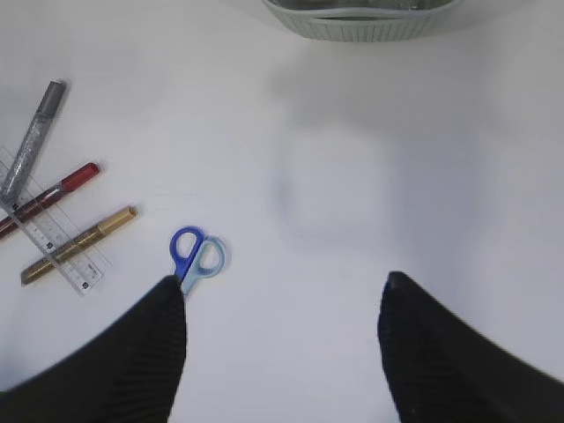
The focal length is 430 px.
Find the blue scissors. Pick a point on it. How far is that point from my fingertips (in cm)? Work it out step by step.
Where the fingertips would meet: at (279, 285), depth ≈ 12.1 cm
Blue scissors: at (190, 270), depth ≈ 38.4 cm
Forward = object depth − fingertip depth = 38.4 − 12.1 = 26.3 cm
Right of the fingertips ≈ -8.2 cm
Down from the fingertips ≈ 4.2 cm
Total distance = √(forward² + right² + down²) = √(26.3² + (-8.2)² + 4.2²) = 27.9 cm
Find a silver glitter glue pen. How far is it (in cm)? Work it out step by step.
Position in the image: (16, 178)
Opposite edges: (4, 205), (58, 81)
Apparent size = √((58 − 4)² + (205 − 81)²) = 135 px
Physical size ≈ 12.8 cm
Distance = focal length × physical size ÷ apparent size = 430 × 12.8 ÷ 135 = 40.8 cm
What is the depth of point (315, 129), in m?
0.371
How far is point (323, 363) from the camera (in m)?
0.369
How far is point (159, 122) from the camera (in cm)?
39.8
